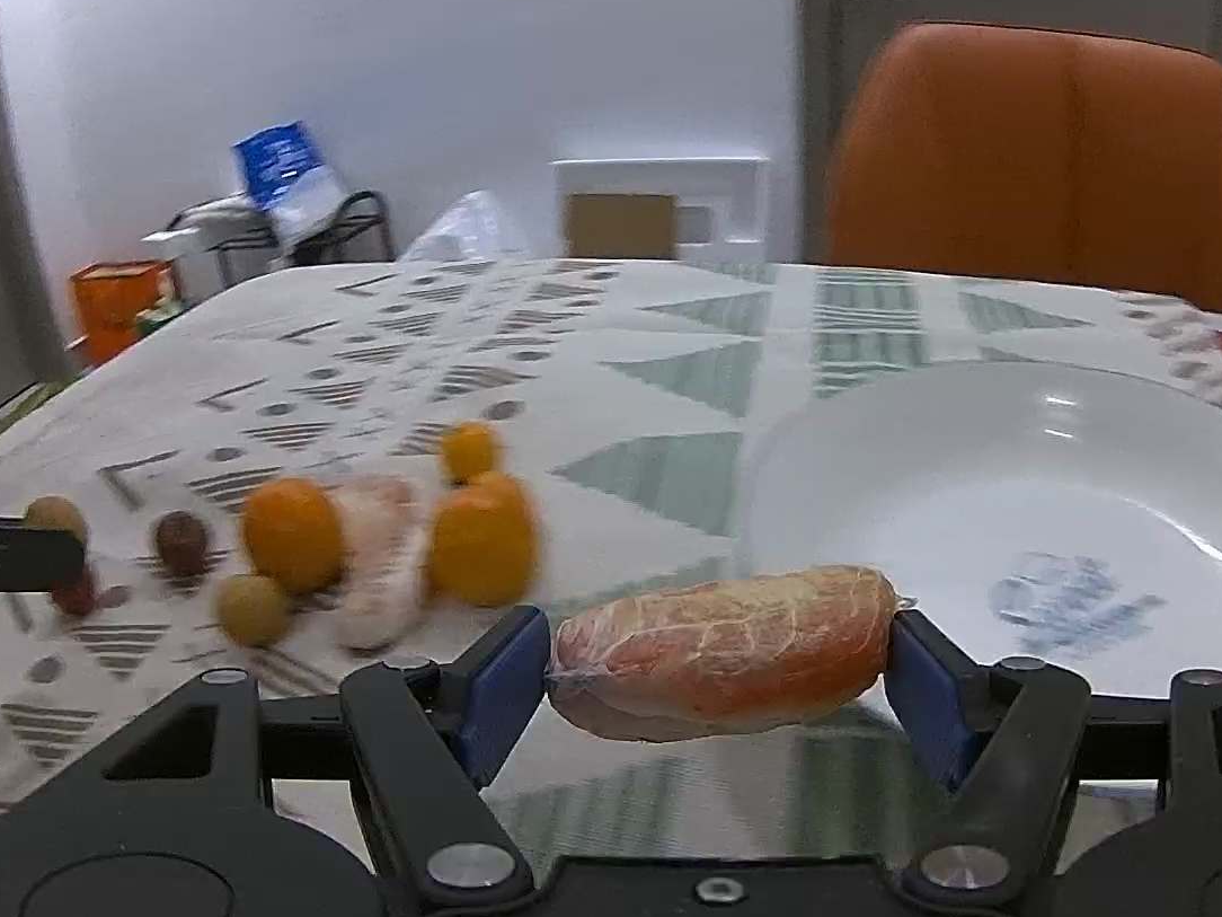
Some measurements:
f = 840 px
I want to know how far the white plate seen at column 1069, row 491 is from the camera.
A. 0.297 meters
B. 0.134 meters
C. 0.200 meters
A
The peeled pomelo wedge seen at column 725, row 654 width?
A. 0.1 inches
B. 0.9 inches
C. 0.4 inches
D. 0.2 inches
B
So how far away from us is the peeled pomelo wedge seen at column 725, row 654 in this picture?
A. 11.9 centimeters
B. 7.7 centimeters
A
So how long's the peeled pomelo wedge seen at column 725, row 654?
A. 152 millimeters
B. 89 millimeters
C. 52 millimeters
C
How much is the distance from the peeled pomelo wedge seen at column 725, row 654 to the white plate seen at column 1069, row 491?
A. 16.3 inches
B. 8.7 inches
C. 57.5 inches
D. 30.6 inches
B
